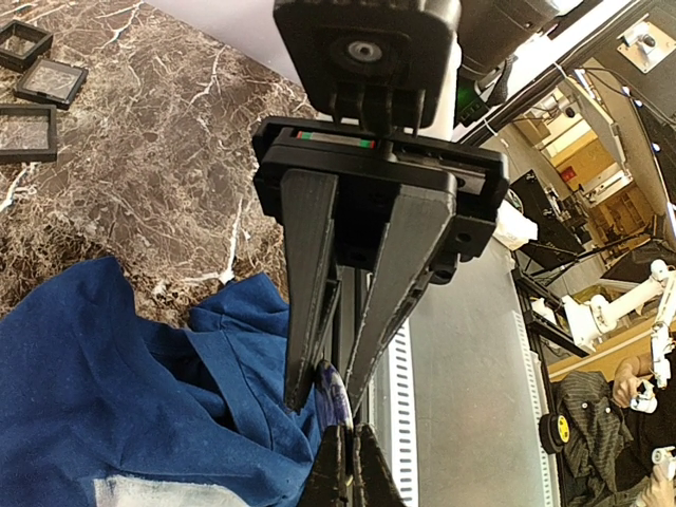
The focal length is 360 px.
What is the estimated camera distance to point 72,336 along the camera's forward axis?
0.609 feet

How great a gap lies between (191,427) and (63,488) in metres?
0.099

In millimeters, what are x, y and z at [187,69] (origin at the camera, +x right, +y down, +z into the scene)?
(-199, -254, 434)

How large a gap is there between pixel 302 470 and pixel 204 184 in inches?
11.41

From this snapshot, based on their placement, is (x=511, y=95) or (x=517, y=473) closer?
(x=517, y=473)

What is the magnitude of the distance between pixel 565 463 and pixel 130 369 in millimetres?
818

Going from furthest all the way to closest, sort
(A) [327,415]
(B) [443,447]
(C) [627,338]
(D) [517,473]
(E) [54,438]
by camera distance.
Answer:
(C) [627,338] → (D) [517,473] → (B) [443,447] → (E) [54,438] → (A) [327,415]

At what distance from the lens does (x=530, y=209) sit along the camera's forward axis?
3.220 meters

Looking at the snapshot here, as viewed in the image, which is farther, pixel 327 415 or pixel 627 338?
pixel 627 338

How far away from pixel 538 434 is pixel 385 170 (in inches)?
25.25

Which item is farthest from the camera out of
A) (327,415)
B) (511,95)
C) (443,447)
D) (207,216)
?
(511,95)

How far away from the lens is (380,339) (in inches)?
4.39

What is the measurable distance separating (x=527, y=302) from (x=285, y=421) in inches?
28.16

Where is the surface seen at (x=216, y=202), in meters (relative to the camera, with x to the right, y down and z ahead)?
(-0.118, -0.051, 0.359)

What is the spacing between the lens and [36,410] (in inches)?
6.22

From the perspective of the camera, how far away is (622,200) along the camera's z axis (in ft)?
11.772

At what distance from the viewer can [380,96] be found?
0.275 ft

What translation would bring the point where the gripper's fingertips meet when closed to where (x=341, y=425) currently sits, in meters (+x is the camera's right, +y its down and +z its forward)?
(0.001, -0.006, 0.001)

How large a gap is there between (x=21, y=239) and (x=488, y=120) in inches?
31.00

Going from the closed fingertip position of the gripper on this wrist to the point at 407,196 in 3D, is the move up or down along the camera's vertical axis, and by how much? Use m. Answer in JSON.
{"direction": "up", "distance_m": 0.072}

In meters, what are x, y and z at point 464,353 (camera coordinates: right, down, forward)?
(0.194, 0.147, 0.491)

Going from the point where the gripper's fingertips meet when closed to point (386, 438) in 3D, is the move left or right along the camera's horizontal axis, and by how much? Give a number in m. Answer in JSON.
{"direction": "right", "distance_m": 0.054}

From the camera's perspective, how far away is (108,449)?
6.43 inches

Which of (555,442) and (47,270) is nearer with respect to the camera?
(47,270)

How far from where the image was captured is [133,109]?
1.135ft

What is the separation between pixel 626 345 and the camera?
160.6cm

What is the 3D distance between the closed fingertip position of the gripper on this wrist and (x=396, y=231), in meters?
0.067
